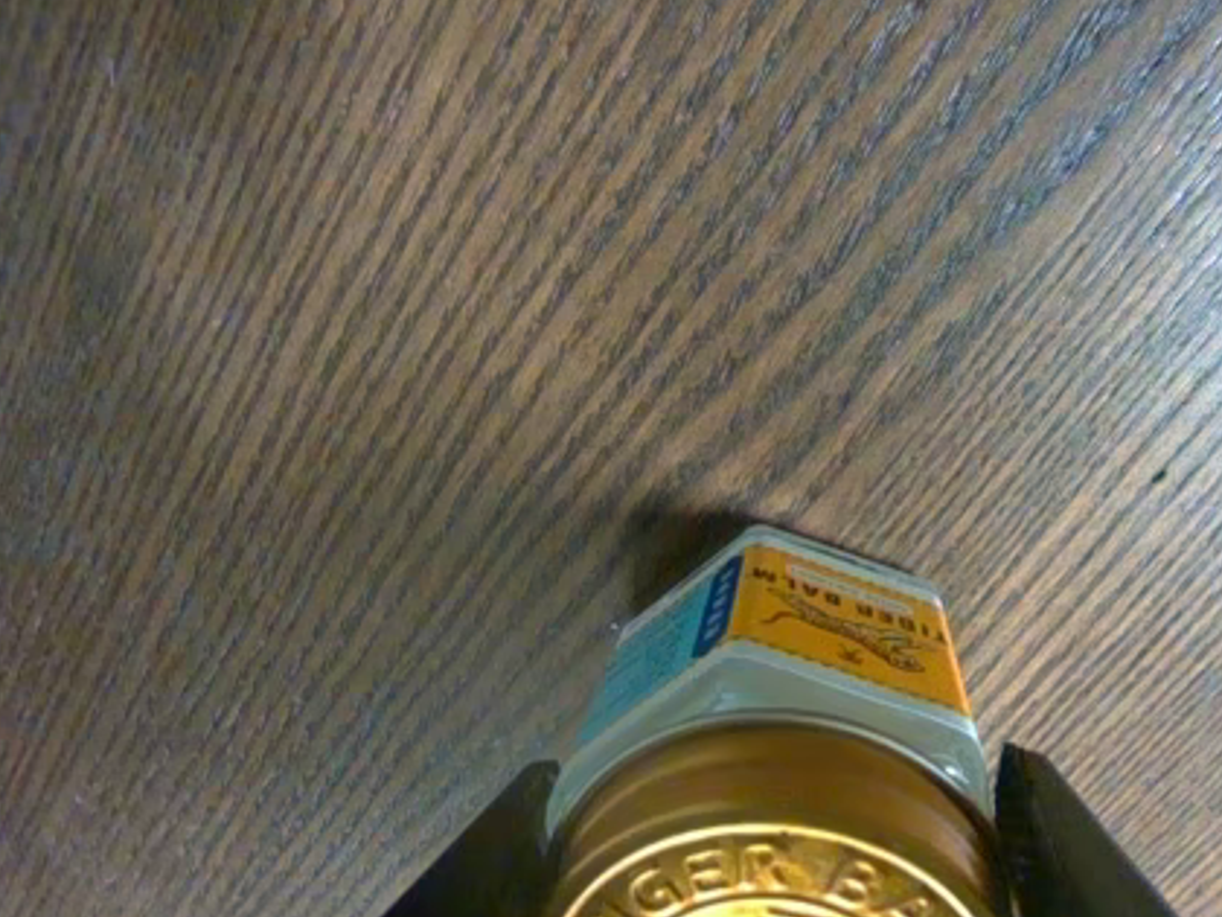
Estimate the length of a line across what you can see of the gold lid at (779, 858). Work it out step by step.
Physical span: about 3.4 cm
Opposite edges: (562, 858), (990, 858)
Span in the image = 990 - 562 = 428 px
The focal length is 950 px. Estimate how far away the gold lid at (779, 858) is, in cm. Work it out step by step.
Depth = focal length * physical span / span in the image = 950 * 3.4 / 428 = 7.5 cm
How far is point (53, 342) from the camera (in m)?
0.12
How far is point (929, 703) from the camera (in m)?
0.09
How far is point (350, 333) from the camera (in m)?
0.11
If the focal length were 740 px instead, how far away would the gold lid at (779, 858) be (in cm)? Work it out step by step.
Depth = focal length * physical span / span in the image = 740 * 3.4 / 428 = 5.9 cm
